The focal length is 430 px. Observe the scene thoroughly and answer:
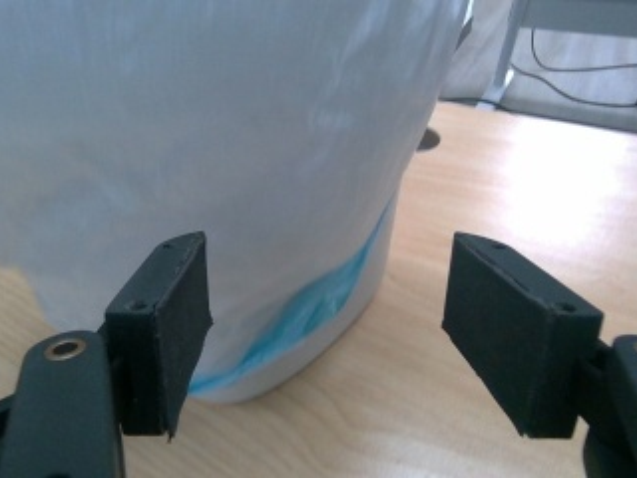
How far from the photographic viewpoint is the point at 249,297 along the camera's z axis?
0.161 m

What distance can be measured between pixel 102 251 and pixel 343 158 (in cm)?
7.6

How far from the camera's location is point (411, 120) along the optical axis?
127 millimetres

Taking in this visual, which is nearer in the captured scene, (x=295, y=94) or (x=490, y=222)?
(x=295, y=94)

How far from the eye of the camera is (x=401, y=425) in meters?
0.234

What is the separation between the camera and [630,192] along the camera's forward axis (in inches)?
14.42

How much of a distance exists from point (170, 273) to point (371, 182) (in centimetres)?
7.4

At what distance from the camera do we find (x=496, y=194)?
0.371m

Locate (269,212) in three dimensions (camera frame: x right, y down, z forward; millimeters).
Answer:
(-14, -8, 122)

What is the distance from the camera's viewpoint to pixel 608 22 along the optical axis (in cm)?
151.4

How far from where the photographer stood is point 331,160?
11.5 centimetres

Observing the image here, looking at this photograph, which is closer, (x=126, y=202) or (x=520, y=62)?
(x=126, y=202)

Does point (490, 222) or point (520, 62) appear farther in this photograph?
point (520, 62)

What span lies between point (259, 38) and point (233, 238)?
0.058 meters

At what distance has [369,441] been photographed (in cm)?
22.8

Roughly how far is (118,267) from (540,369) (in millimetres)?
112

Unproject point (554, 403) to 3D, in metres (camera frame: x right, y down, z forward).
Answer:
(0.039, 0.027, 0.073)
